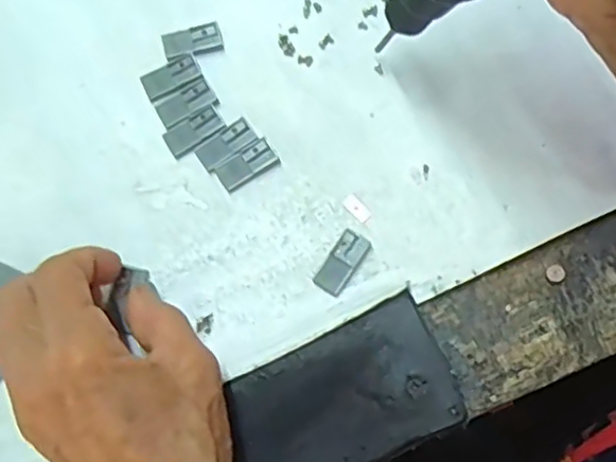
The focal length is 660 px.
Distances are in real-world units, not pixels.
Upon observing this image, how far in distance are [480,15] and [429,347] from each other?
6.19 inches

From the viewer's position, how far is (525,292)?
0.283 m

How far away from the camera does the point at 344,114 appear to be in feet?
0.988

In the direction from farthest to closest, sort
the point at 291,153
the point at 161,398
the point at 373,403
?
the point at 291,153 > the point at 373,403 > the point at 161,398

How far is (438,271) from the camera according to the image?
0.921 ft

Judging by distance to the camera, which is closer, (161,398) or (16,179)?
(161,398)

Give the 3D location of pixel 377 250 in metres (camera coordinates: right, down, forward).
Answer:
(0.031, 0.009, 0.288)

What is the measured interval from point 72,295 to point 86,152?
0.097 m

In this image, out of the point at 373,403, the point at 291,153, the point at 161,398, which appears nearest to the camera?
the point at 161,398

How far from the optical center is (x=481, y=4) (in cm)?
30.9

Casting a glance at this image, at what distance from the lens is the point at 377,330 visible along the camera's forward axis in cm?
26.8

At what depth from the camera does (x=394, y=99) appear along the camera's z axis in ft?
0.991

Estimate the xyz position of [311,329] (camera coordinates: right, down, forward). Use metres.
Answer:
(0.001, 0.040, 0.269)

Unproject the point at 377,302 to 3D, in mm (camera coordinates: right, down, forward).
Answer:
(29, 29, 270)

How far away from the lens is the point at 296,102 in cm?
30.4

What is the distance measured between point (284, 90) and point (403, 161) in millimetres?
65

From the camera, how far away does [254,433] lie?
0.856ft

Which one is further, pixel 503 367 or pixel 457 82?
pixel 457 82

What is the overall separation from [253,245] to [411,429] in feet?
0.335

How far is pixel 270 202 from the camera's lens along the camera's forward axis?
29.6 cm

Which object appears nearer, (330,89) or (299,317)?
(299,317)

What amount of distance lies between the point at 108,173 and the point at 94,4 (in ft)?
0.292

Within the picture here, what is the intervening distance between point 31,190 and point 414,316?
0.180 meters
